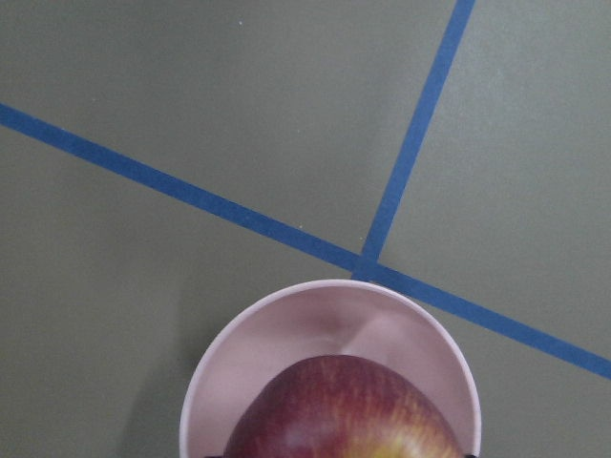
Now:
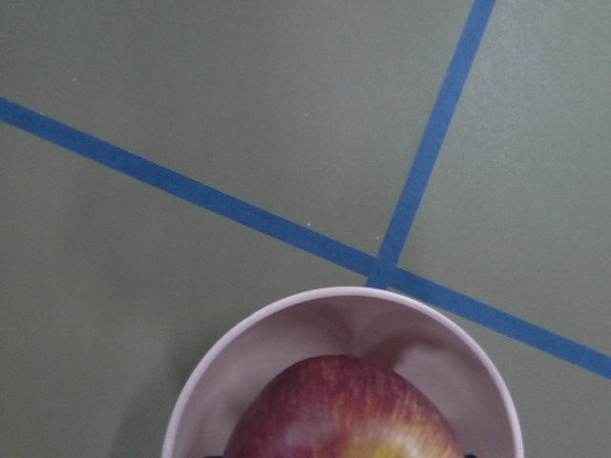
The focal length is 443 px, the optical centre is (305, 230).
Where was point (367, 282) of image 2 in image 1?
[351, 277]
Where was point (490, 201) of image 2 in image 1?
[458, 206]
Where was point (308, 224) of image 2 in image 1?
[300, 227]
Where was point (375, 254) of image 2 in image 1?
[359, 252]
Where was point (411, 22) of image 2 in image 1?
[390, 50]
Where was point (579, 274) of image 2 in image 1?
[534, 269]
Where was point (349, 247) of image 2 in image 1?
[336, 246]
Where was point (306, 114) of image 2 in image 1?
[299, 130]
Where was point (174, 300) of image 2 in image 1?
[182, 293]
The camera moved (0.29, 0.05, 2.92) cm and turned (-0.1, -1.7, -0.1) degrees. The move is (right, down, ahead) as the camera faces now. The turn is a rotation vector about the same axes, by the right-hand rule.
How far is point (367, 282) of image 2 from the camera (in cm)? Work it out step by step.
In image 1: (351, 277)
Lens distortion: small
With the camera's turn undone = (351, 277) rotated by (0.1, 1.7, 0.1) degrees = (364, 276)
Shift in y = 276 - 282 = -6 px, too small to triangulate
Depth ~ 20.4 cm
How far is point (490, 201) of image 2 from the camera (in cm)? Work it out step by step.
In image 1: (458, 206)
Lens distortion: small
With the camera's turn undone = (458, 206) rotated by (0.1, 1.7, 0.1) degrees = (473, 205)
Shift in x = 473 - 490 = -17 px
Pixels from centre = 473 - 305 = 168 px
Depth = (focal length * move right - pixels from centre * move ahead) / shift = (443 * 0.29 - 168 * 2.92) / (-17) = (128.47 - 490.56) / (-17) = -362.09 / (-17) = 21.3 cm
